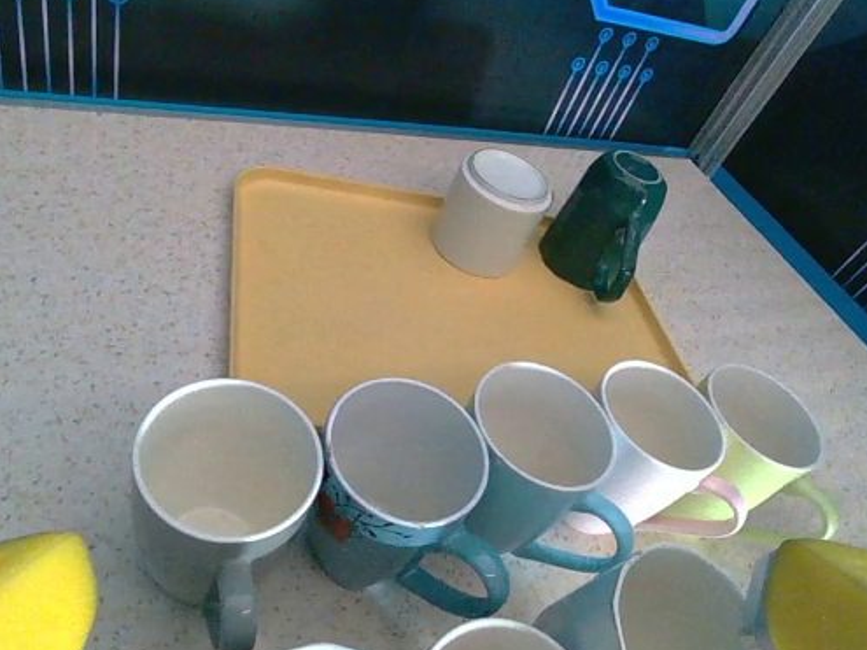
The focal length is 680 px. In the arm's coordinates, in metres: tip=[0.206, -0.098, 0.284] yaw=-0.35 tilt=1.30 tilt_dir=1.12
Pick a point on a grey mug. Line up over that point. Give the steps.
Grey mug: at (226, 482)
Where the gripper would land: below the image
Error right in the image ≈ -0.029 m
Error up in the image ≈ 0.155 m
Image right, in the arm's axes = (cos(yaw), sin(yaw)) = (cos(-0.35), sin(-0.35)) = (0.939, -0.343)
Image up, in the arm's axes = (-sin(yaw), cos(yaw)) = (0.343, 0.939)
Move = error right × image right + error up × image up = -0.029 × (0.939, -0.343) + 0.155 × (0.343, 0.939) = (0.026, 0.155) m
New position = tip + move = (0.206, -0.098) + (0.026, 0.155) = (0.232, 0.057) m
Length of the move = √(0.026² + 0.155²) = 0.157 m
Already lined up (within 0.02 m)? 0.157 ≥ 0.02, so no
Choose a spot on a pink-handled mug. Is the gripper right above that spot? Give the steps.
Pink-handled mug: at (664, 430)
Where the gripper would land: below the image
Error right in the image ≈ 0.229 m
Error up in the image ≈ 0.228 m
Image right, in the arm's axes = (cos(yaw), sin(yaw)) = (cos(-0.35), sin(-0.35)) = (0.939, -0.343)
Image up, in the arm's axes = (-sin(yaw), cos(yaw)) = (0.343, 0.939)
Move = error right × image right + error up × image up = 0.229 × (0.939, -0.343) + 0.228 × (0.343, 0.939) = (0.293, 0.136) m
New position = tip + move = (0.206, -0.098) + (0.293, 0.136) = (0.499, 0.038) m
Length of the move = √(0.293² + 0.136²) = 0.323 m
Lined up (within 0.02 m)? 0.323 ≥ 0.02, so no
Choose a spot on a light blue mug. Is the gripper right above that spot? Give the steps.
Light blue mug: at (543, 438)
Where the gripper would land: below the image
Error right in the image ≈ 0.146 m
Error up in the image ≈ 0.208 m
Image right, in the arm's axes = (cos(yaw), sin(yaw)) = (cos(-0.35), sin(-0.35)) = (0.939, -0.343)
Image up, in the arm's axes = (-sin(yaw), cos(yaw)) = (0.343, 0.939)
Move = error right × image right + error up × image up = 0.146 × (0.939, -0.343) + 0.208 × (0.343, 0.939) = (0.208, 0.145) m
New position = tip + move = (0.206, -0.098) + (0.208, 0.145) = (0.414, 0.047) m
Length of the move = √(0.208² + 0.145²) = 0.254 m
Lined up (within 0.02 m)? 0.254 ≥ 0.02, so no
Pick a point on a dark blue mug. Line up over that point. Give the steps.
Dark blue mug: at (401, 482)
Where the gripper would land: below the image
Error right in the image ≈ 0.065 m
Error up in the image ≈ 0.174 m
Image right, in the arm's axes = (cos(yaw), sin(yaw)) = (cos(-0.35), sin(-0.35)) = (0.939, -0.343)
Image up, in the arm's axes = (-sin(yaw), cos(yaw)) = (0.343, 0.939)
Move = error right × image right + error up × image up = 0.065 × (0.939, -0.343) + 0.174 × (0.343, 0.939) = (0.121, 0.141) m
New position = tip + move = (0.206, -0.098) + (0.121, 0.141) = (0.327, 0.043) m
Length of the move = √(0.121² + 0.141²) = 0.186 m
Already lined up (within 0.02 m)? 0.186 ≥ 0.02, so no
